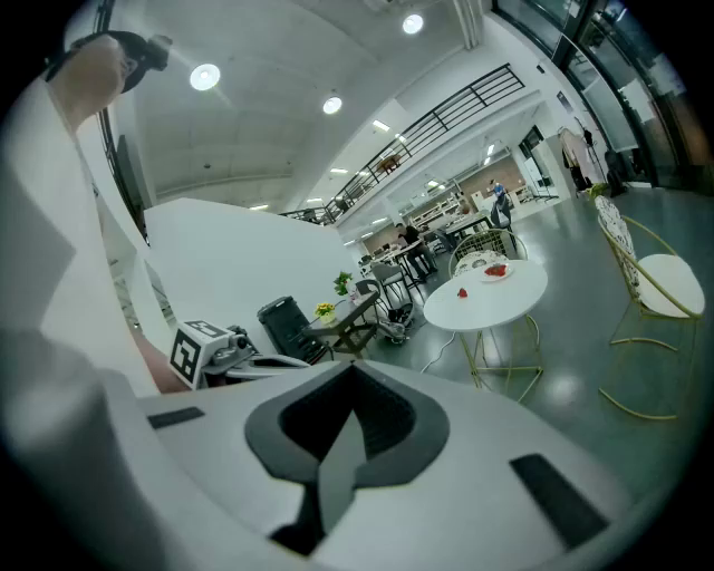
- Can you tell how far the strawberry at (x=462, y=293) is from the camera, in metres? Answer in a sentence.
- From the viewpoint of this photo, the strawberry at (x=462, y=293) is 0.60 metres away.
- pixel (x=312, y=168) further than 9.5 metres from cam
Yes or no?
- No
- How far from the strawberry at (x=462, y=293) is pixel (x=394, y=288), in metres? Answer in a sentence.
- The distance from pixel (x=394, y=288) to the strawberry at (x=462, y=293) is 2.62 metres.
